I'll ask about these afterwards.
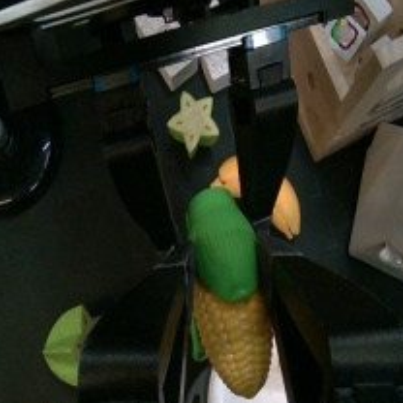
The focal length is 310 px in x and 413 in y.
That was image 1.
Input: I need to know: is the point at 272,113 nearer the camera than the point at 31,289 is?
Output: Yes
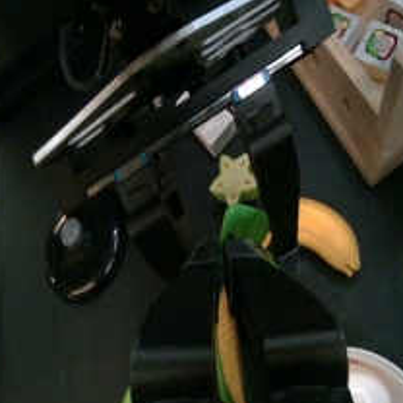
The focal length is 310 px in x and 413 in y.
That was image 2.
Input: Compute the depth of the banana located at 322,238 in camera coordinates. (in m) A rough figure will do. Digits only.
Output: 0.29
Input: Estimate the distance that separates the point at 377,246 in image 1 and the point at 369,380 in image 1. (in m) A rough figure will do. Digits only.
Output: 0.24
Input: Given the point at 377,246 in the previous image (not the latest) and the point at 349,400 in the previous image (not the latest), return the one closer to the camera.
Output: point at 349,400 in the previous image (not the latest)
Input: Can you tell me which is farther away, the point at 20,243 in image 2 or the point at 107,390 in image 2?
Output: point at 20,243 in image 2
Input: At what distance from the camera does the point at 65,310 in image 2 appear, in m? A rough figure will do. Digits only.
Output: 0.39
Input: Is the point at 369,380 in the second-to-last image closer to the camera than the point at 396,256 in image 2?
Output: Yes
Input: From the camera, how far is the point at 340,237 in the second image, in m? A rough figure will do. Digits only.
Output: 0.29
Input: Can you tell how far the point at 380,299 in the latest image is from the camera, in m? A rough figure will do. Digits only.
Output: 0.28
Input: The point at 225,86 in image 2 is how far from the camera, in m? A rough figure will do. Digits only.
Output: 0.14
